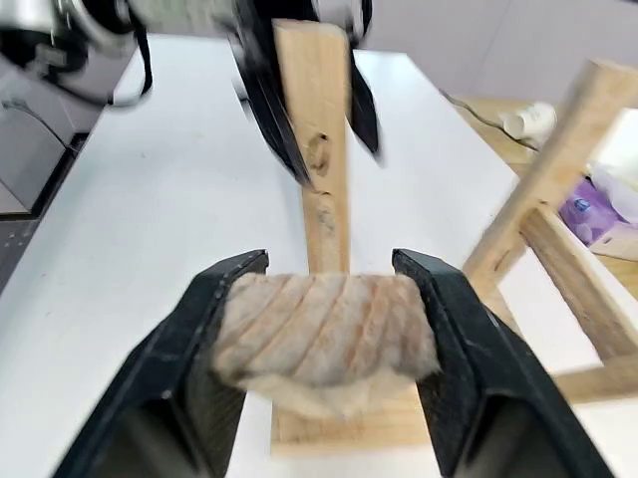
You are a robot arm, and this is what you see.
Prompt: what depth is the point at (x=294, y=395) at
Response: 6.2cm

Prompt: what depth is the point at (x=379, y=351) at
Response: 6.2cm

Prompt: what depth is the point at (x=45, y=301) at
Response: 28.7cm

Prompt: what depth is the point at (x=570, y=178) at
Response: 16.9cm

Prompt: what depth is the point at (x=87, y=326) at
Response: 27.4cm

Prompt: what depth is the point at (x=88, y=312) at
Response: 28.3cm

